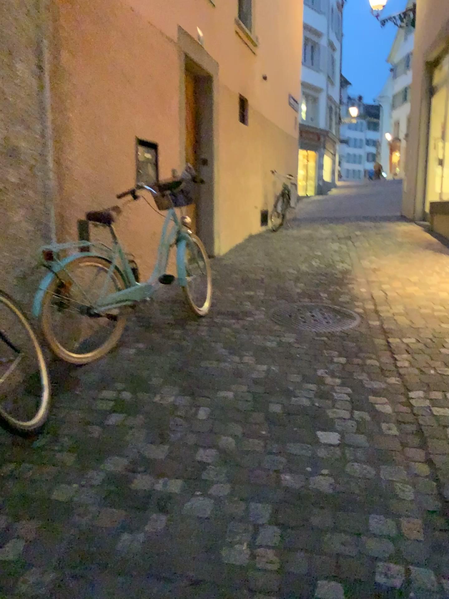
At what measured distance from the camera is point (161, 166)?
4.62 meters

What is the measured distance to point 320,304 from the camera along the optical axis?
154 inches

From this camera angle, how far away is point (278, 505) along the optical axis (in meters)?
1.74

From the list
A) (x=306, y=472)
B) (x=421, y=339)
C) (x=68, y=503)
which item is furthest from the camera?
(x=421, y=339)

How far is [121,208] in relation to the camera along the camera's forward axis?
12.6ft

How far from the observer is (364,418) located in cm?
229

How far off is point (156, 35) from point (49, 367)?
310 cm

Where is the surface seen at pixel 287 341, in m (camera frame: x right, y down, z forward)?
(0.41, 0.31, 3.18)

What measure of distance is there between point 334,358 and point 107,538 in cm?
175

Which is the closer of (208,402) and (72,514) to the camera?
(72,514)

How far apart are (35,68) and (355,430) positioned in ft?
8.16

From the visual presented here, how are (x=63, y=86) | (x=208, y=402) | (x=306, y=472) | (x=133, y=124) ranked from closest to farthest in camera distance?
(x=306, y=472) → (x=208, y=402) → (x=63, y=86) → (x=133, y=124)

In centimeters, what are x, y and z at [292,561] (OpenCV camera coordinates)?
(21, 82, 150)

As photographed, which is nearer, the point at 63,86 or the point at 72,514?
the point at 72,514

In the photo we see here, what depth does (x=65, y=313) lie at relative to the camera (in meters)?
3.06

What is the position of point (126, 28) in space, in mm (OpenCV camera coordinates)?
(-740, -2013, 3752)

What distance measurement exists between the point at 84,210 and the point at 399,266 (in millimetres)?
3199

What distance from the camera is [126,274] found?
3158 millimetres

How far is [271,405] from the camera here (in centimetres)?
241

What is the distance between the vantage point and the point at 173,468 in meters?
1.94

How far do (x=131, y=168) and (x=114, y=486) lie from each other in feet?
9.24

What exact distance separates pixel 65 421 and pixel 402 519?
4.81ft

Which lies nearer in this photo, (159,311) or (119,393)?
(119,393)
